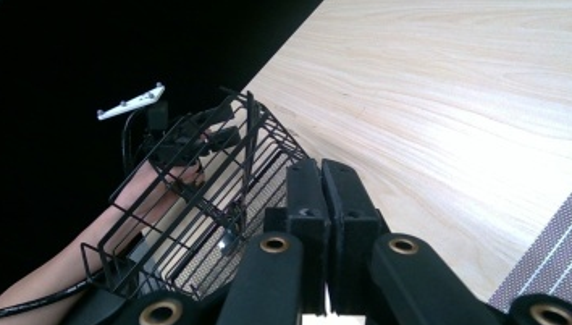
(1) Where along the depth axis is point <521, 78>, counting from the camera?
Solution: Looks like 339 mm.
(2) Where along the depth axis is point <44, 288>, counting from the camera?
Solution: Looks like 432 mm.
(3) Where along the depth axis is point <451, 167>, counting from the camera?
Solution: Looks like 327 mm.
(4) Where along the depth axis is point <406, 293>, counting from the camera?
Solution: Looks like 57 mm.
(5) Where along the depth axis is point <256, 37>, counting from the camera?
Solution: Looks like 1227 mm.
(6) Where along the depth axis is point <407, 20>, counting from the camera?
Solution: Looks like 487 mm.
